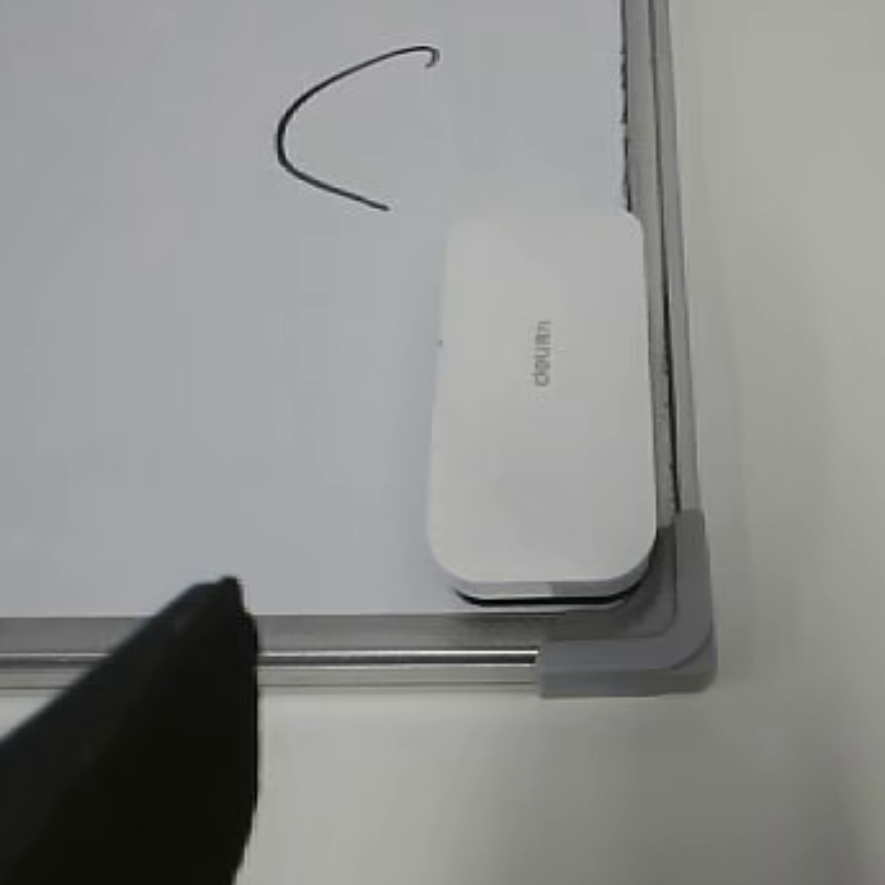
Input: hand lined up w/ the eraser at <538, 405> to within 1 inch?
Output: no
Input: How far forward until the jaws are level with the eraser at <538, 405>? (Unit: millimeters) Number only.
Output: 214
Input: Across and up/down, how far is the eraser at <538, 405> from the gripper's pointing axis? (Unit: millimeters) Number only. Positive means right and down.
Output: (-8, 72)
